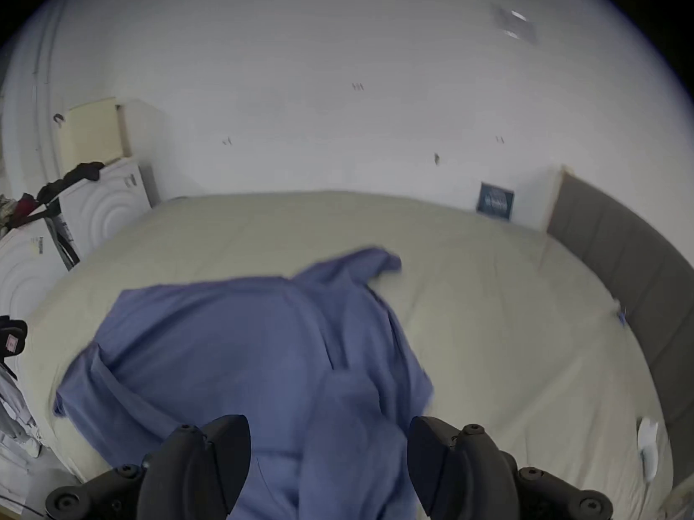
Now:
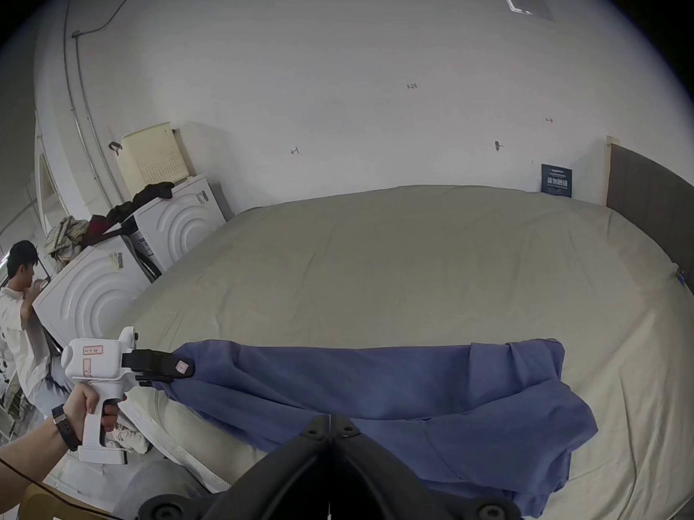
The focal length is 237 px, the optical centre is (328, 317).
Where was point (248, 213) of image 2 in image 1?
[171, 203]
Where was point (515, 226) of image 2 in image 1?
[433, 245]
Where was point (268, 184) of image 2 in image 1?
[196, 174]
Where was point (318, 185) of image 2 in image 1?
[245, 180]
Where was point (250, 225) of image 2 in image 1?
[167, 217]
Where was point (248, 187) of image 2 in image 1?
[178, 175]
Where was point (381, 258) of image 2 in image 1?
[270, 271]
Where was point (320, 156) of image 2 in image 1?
[251, 150]
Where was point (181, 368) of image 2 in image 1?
moved
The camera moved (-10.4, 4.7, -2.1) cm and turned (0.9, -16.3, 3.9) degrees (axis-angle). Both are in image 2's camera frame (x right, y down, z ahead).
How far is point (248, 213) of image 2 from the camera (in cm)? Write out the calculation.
In image 1: (171, 203)
Lens distortion: too large to triangulate
Estimated depth ≈ 120.5 cm
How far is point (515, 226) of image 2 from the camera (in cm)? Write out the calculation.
In image 1: (433, 245)
Lens distortion: too large to triangulate
Estimated depth ≈ 47.4 cm
